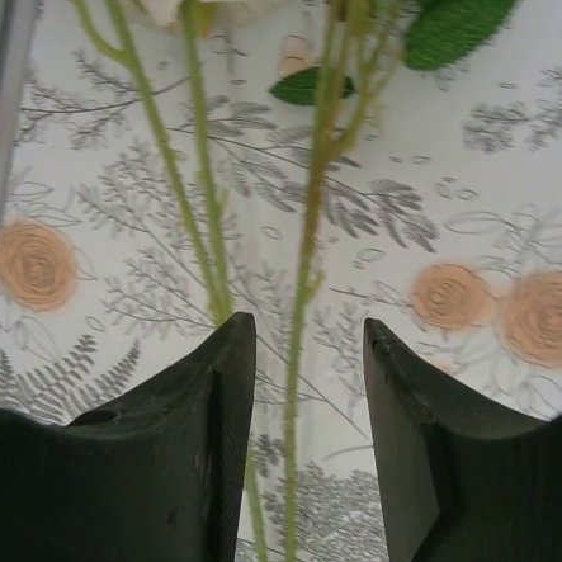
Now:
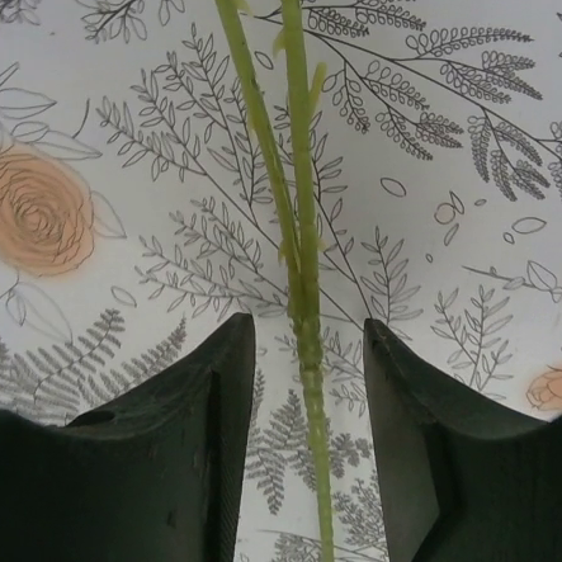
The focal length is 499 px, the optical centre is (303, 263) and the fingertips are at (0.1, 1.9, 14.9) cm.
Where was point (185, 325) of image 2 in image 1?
[139, 345]
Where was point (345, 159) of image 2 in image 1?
[237, 215]
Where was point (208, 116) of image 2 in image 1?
[147, 192]
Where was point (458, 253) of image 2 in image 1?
[325, 278]
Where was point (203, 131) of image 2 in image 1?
[144, 202]
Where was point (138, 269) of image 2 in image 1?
[105, 302]
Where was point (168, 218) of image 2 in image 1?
[123, 263]
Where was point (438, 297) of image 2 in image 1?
[316, 313]
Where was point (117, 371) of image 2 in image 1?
[90, 385]
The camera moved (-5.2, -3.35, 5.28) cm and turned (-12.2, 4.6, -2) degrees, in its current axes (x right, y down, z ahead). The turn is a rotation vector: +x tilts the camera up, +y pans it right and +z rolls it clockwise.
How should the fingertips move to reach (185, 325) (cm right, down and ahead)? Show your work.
Same point in image 1: (139, 345)
Lens distortion: small
With the camera's turn undone = (139, 345) rotated by (12.2, -4.6, 2) degrees = (94, 232)
Parallax in y = 232 − 325 = -93 px
Pixels from centre = 232 − 263 = -31 px
Depth = (focal length × move down − pixels from centre × move ahead) ÷ parallax = (499 × (-3.35) − (-31) × 5.28) ÷ (-93) = (-1671.65 − (-163.68)) ÷ (-93) = -1507.97 ÷ (-93) = 16.2 cm
Right of the camera = (x − centre x) × depth ÷ focal length = (185 − 303) × 16.2 ÷ 499 = -3.8 cm
Down from the camera = (y − centre y) × depth ÷ focal length = (325 − 263) × 16.2 ÷ 499 = 2.0 cm
Offset = (right, down, depth) − fingertips = (-3.8, 2.0, 16.2) − (0.1, 1.9, 14.9) = (-3.9, 0.1, 1.3) cm
Would closing now pinch that exact spot? maybe
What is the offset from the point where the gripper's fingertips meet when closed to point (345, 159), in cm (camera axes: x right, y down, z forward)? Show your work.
Same point in image 1: (237, 215)
Lens distortion: small
With the camera's turn undone = (237, 215) rotated by (12.2, -4.6, 2) degrees = (195, 99)
Parallax in x = 195 − 345 = -150 px
Pixels from centre = 195 − 303 = -108 px
Depth = (focal length × move right − pixels from centre × move ahead) ÷ parallax = (499 × (-5.2) − (-108) × 5.28) ÷ (-150) = (-2594.8 − (-570.24)) ÷ (-150) = -2024.56 ÷ (-150) = 13.5 cm
Right of the camera = (x − centre x) × depth ÷ focal length = (345 − 303) × 13.5 ÷ 499 = 1.1 cm
Down from the camera = (y − centre y) × depth ÷ focal length = (159 − 263) × 13.5 ÷ 499 = -2.8 cm
Offset = (right, down, depth) − fingertips = (1.1, -2.8, 13.5) − (0.1, 1.9, 14.9) = (1.0, -4.7, -1.4) cm
Would closing now pinch that exact spot? no
